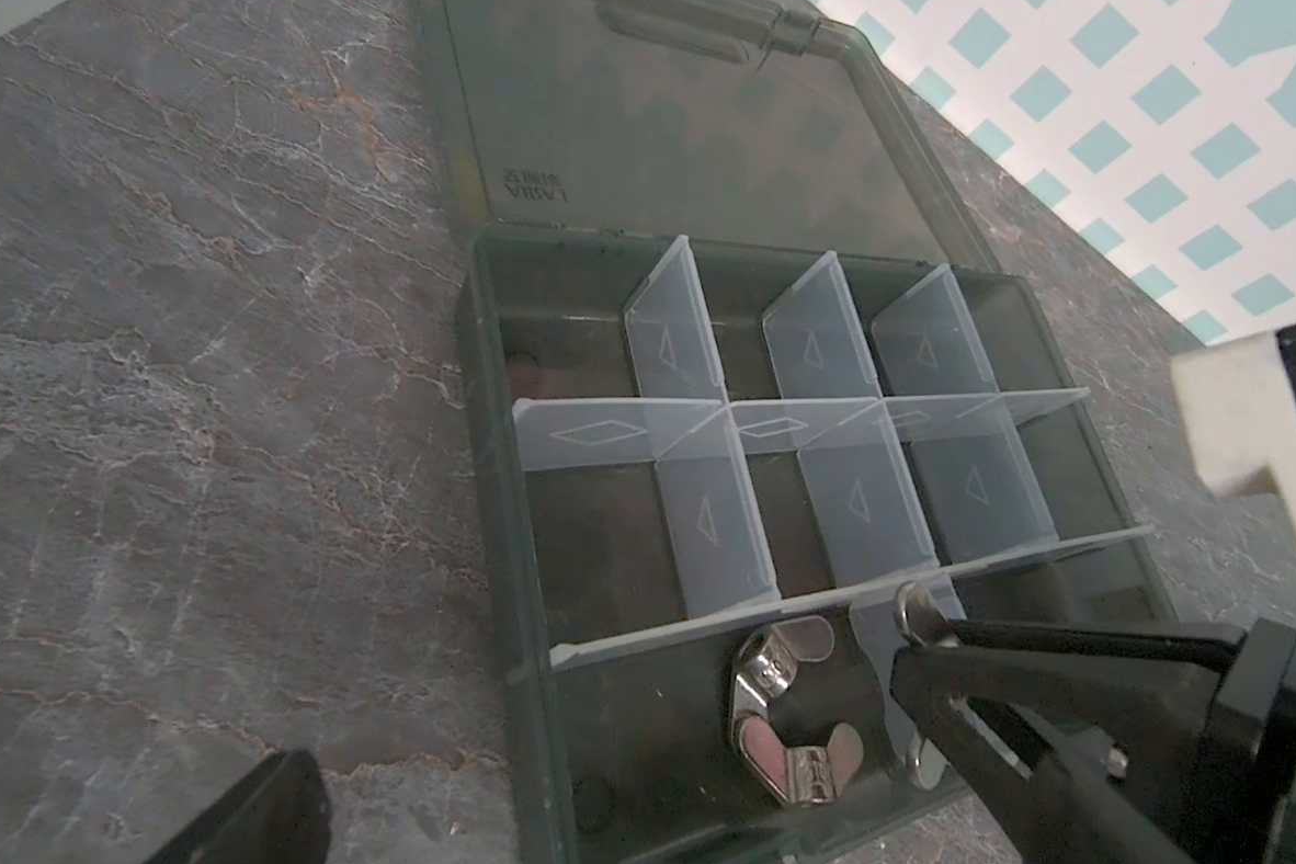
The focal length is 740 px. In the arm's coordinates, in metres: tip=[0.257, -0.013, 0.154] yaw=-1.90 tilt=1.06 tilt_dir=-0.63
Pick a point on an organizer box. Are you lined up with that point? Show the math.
Organizer box: pixel (554, 802)
Spot straight below the gripper: (415, 822)
Error right in the image ≈ 0.024 m
Error up in the image ≈ 0.003 m
Image right, in the arm's axes = (cos(yaw), sin(yaw)) = (cos(-1.90), sin(-1.90)) = (-0.323, -0.946)
Image up, in the arm's axes = (-sin(yaw), cos(yaw)) = (0.946, -0.323)
Move = error right * image right + error up * image up = 0.024 * (-0.323, -0.946) + 0.003 * (0.946, -0.323) = (-0.005, -0.024) m
Goal = tip + move = (0.257, -0.013) + (-0.005, -0.024) = (0.252, -0.037) m
Distance to move = sqrt((-0.005)^2 + (-0.024)^2) = 0.025 m
Lined up (within 0.02 m)? 0.025 >= 0.02, so no
